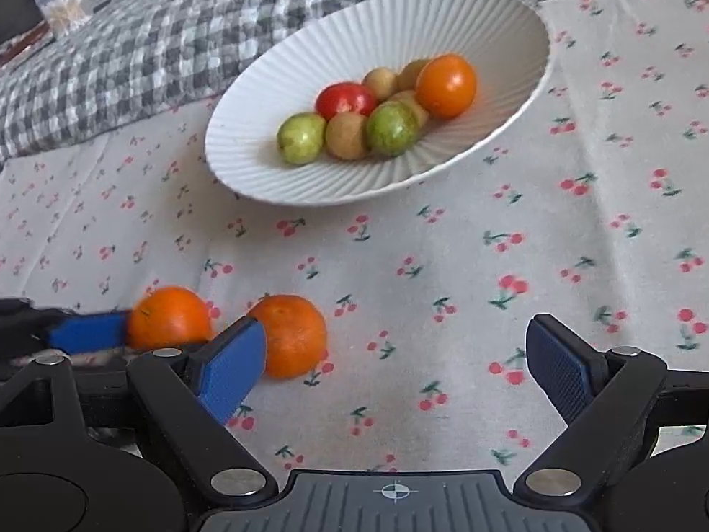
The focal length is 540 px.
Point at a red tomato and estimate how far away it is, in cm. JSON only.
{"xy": [338, 99], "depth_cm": 31.2}
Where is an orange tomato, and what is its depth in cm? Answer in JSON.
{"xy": [446, 86], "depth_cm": 28.8}
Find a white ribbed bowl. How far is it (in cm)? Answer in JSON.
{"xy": [502, 37], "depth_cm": 31.9}
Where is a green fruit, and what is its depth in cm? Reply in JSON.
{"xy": [302, 135], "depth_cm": 28.9}
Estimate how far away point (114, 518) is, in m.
0.05
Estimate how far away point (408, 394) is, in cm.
20.2
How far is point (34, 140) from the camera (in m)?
0.50
